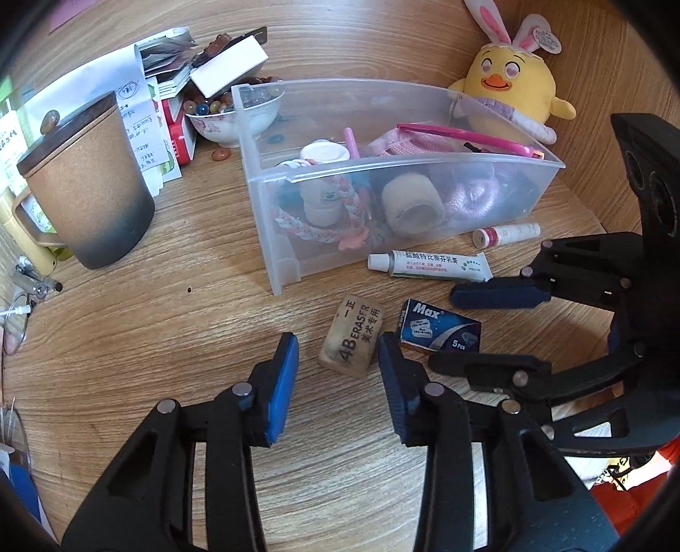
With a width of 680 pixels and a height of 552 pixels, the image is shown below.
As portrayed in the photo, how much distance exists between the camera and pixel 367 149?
0.210 meters

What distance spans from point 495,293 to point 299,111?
0.710 feet

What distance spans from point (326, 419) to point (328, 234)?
88mm

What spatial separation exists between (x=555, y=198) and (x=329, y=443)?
0.379 metres

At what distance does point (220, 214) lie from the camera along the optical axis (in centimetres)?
18.0

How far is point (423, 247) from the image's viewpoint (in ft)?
0.573

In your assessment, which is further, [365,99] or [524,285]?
[365,99]

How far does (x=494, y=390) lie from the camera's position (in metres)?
0.093

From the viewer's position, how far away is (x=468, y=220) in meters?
0.171

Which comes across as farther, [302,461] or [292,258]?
[292,258]

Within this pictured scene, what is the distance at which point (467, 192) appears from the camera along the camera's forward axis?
140 millimetres

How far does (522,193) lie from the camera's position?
0.555ft

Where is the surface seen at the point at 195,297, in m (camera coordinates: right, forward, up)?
(-0.086, 0.138, -0.014)

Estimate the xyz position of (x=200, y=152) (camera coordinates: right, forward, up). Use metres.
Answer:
(-0.154, 0.236, 0.136)

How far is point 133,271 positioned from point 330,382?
0.155 metres

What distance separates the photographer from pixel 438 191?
0.425 feet

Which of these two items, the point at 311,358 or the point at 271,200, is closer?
the point at 271,200

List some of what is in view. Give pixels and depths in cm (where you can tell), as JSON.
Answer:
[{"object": "tan eraser", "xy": [353, 336], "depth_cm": 12.8}, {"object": "brown lidded mug", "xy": [85, 183]}, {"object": "box", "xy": [440, 331], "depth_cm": 13.0}, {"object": "clear plastic bin", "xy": [425, 170]}, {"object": "small stick tube", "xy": [506, 234], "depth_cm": 17.4}, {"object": "yellow plush chick", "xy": [514, 85], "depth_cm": 21.9}]
